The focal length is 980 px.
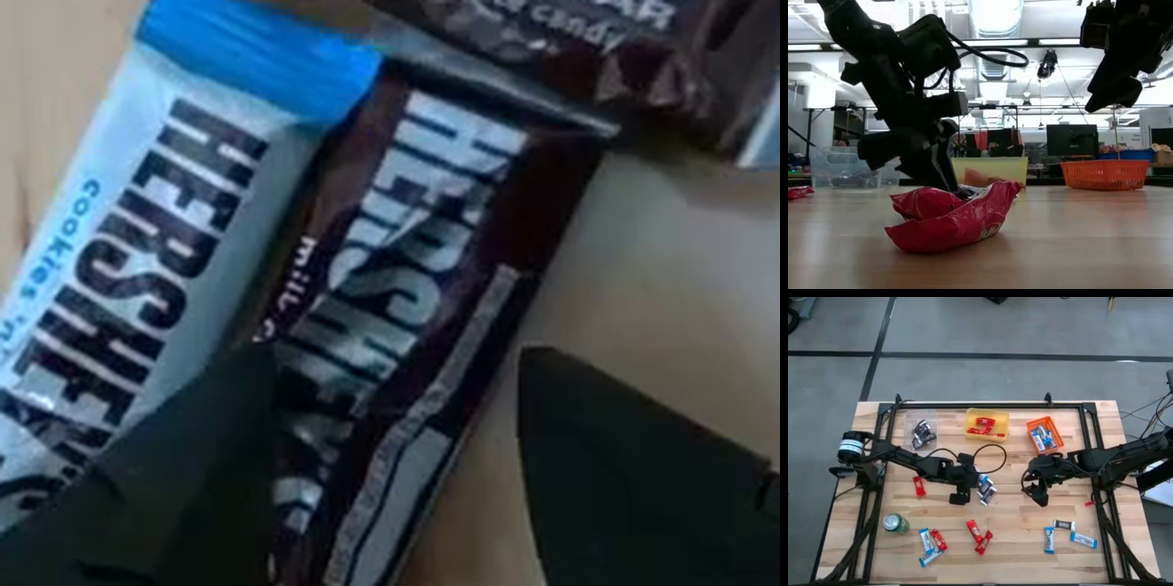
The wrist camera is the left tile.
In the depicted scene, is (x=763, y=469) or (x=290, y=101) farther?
(x=290, y=101)

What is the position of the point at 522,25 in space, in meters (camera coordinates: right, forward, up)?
(0.014, 0.105, 0.029)

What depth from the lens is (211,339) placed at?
0.363 ft

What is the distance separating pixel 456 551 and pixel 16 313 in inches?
2.25

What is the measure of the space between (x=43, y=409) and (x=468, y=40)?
0.063 m

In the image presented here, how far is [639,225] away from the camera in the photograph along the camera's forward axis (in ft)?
0.366

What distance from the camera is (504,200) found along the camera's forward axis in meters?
0.105

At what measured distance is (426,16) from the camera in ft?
0.351

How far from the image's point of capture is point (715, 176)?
0.110 meters

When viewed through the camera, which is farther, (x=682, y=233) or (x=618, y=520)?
(x=682, y=233)

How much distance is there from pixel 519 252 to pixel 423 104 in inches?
0.75

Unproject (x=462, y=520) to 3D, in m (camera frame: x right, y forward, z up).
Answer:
(0.008, 0.114, -0.026)

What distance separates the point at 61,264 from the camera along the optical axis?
11.0cm

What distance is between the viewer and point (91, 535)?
0.064m

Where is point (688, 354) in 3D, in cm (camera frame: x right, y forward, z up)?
(3.2, 11.0, -0.6)

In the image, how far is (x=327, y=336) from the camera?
10.7 cm

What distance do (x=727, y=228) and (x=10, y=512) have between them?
0.281 feet

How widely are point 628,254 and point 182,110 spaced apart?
0.174 ft

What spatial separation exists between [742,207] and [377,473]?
0.049 meters

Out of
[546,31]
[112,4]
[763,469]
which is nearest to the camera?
[763,469]

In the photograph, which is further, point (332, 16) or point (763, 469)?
point (332, 16)

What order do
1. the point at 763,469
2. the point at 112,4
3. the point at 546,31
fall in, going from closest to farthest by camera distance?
the point at 763,469, the point at 546,31, the point at 112,4

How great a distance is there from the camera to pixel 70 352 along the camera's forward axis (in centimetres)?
10.8
